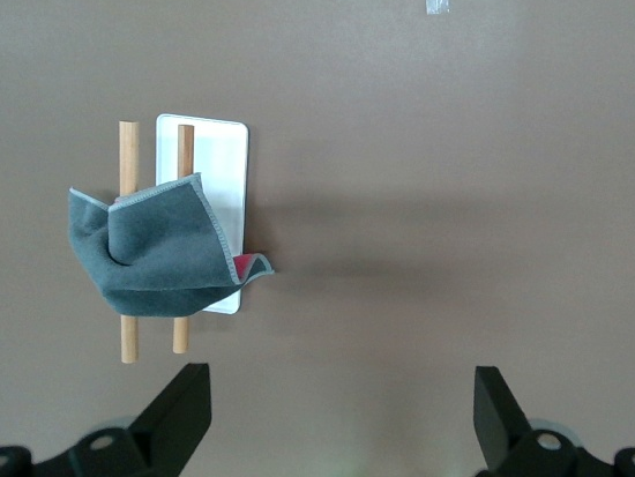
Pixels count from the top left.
horizontal and vertical fingertip correction for the small white tray at [222, 141] (m; use signs: + is right and down): (-0.168, -0.104)
range to the small white tray at [222, 141] (m): 0.525
sideways move to the soft dark grey cloth at [152, 248] (m; count right as positive): -0.197
fingers to the soft dark grey cloth at [152, 248] forward along the approach axis (m): 0.256
